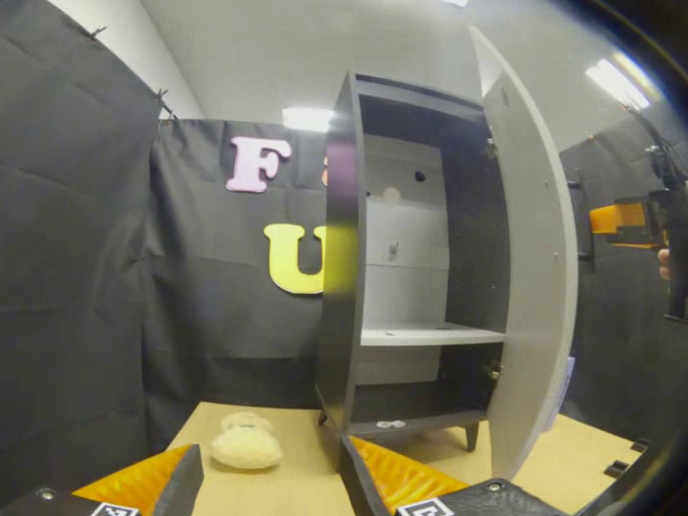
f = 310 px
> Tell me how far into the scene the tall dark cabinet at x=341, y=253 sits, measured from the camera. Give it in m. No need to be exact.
0.72 m
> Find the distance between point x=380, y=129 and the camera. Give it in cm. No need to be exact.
91 cm
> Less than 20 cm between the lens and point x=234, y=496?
no
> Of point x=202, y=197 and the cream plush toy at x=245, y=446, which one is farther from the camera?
point x=202, y=197
